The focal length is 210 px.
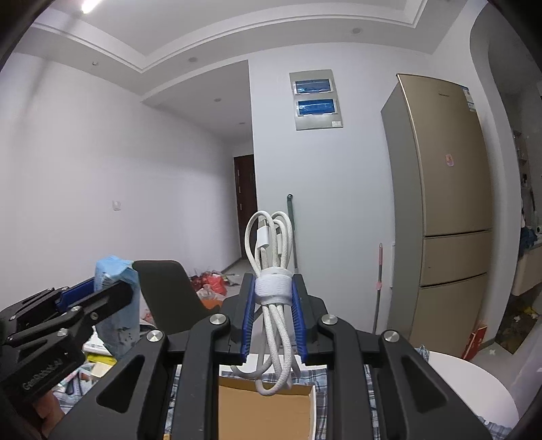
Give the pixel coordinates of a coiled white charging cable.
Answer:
[273, 271]

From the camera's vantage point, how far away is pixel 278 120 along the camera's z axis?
4.356 feet

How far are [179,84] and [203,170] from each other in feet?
5.287

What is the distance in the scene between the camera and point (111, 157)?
1.368 metres

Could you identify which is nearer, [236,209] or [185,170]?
[185,170]

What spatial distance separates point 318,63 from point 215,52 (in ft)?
2.777

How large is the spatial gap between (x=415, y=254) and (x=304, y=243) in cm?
72.8

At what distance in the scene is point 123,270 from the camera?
0.113 metres

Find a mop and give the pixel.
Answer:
(291, 209)

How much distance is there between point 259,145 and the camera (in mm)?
1382

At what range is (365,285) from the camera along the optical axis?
1297 mm

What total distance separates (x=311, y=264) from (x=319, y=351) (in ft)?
4.450

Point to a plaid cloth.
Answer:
[373, 389]

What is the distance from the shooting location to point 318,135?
127.8 cm

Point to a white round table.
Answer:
(474, 389)

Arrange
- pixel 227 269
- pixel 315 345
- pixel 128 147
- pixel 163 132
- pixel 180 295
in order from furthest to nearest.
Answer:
pixel 227 269 > pixel 163 132 > pixel 128 147 > pixel 180 295 > pixel 315 345

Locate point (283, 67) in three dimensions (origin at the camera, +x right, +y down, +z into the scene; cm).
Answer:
(10.4, -122.1, 125.8)

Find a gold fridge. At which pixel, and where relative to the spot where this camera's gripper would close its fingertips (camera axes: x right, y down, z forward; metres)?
(440, 210), offset (0.778, -0.108, 0.582)

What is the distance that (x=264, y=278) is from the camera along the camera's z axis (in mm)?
104

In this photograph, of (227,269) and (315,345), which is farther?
(227,269)

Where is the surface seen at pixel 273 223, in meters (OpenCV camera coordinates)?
(0.002, -0.002, 0.131)

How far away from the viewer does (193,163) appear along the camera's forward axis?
9.085ft

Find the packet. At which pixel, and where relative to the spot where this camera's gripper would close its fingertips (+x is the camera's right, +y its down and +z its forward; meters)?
[123,331], offset (-0.111, 0.043, -0.017)
